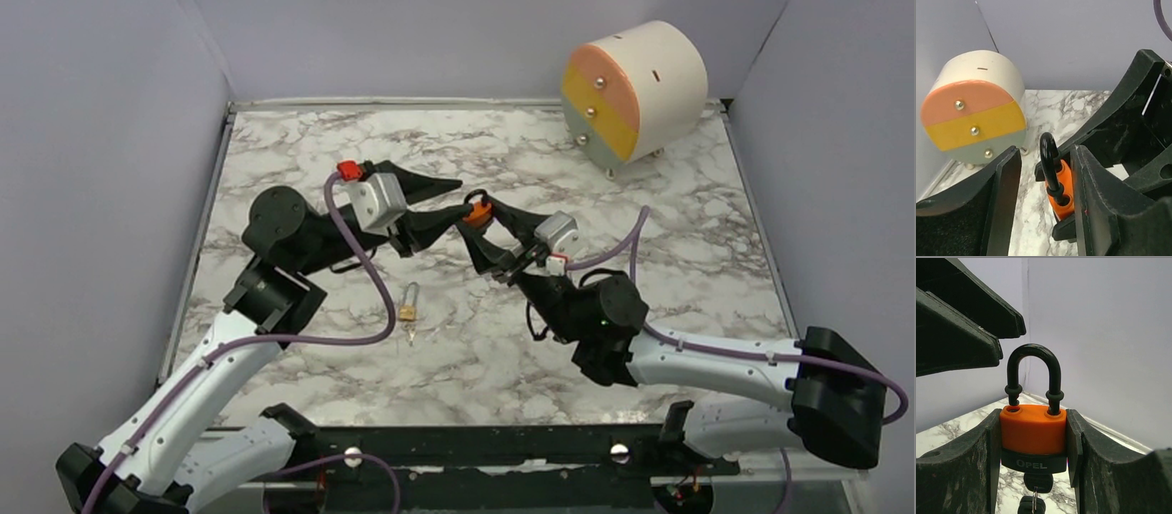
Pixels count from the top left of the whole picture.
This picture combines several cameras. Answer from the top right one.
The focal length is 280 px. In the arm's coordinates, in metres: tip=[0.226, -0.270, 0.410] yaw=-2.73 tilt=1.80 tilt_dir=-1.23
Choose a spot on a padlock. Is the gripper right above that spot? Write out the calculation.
Padlock: at (1062, 193)
Where the gripper would land: (1053, 171)
Error right in the picture ≈ -0.001 m
Error up in the picture ≈ 0.001 m
Picture right, in the arm's axes = (cos(yaw), sin(yaw)) = (cos(-2.73), sin(-2.73)) = (-0.916, -0.400)
Picture up, in the arm's axes = (-sin(yaw), cos(yaw)) = (0.400, -0.916)
Move = error right * picture right + error up * picture up = -0.001 * (-0.916, -0.400) + 0.001 * (0.400, -0.916) = (0.001, -0.001) m
New position = tip + move = (0.226, -0.270) + (0.001, -0.001) = (0.227, -0.271) m
Distance to move = sqrt(0.001^2 + (-0.001)^2) = 0.001 m
Lined up (within 0.02 m)? 0.001 < 0.02, so yes
